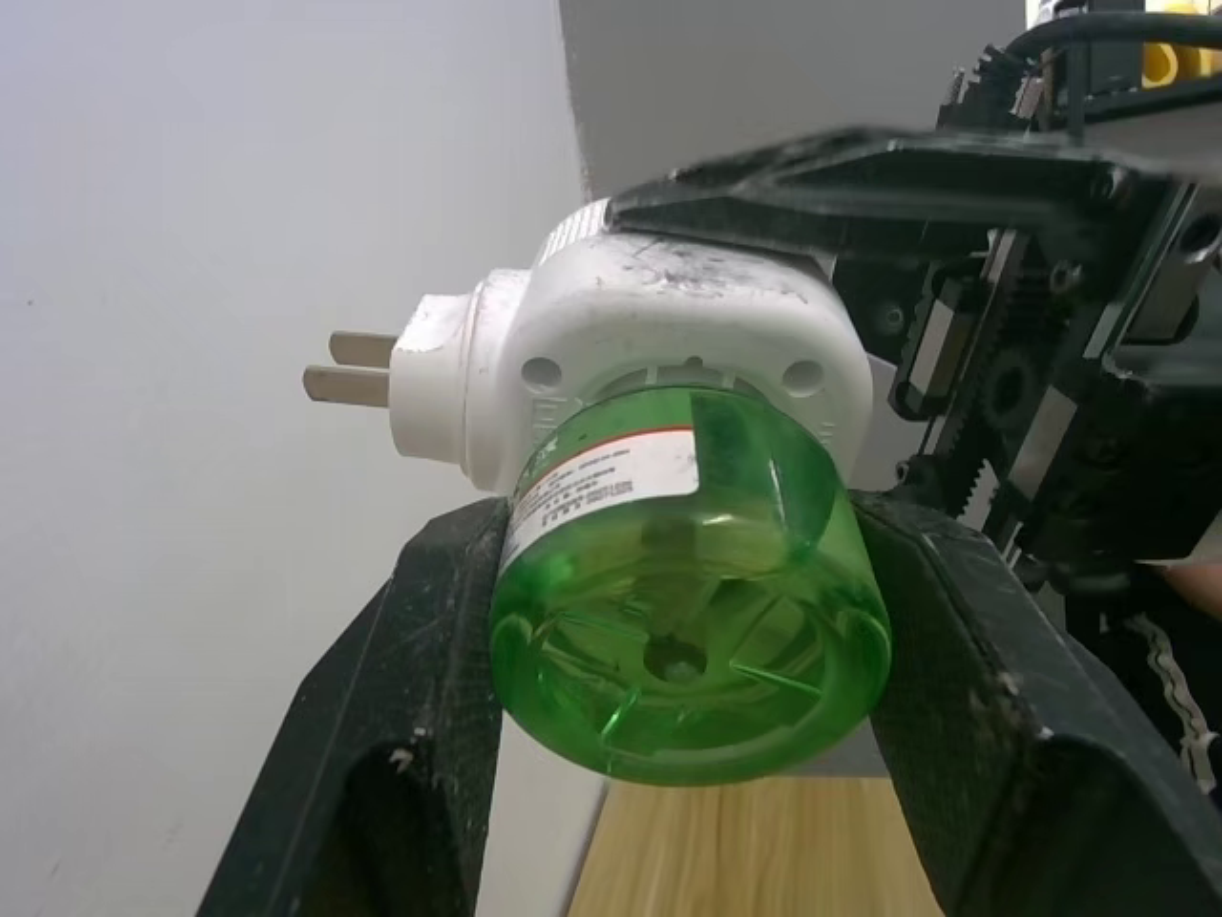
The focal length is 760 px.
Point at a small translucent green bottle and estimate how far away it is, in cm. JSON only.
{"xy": [694, 635], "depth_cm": 7.6}
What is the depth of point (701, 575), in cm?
7.0
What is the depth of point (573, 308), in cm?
8.9
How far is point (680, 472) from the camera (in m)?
0.07
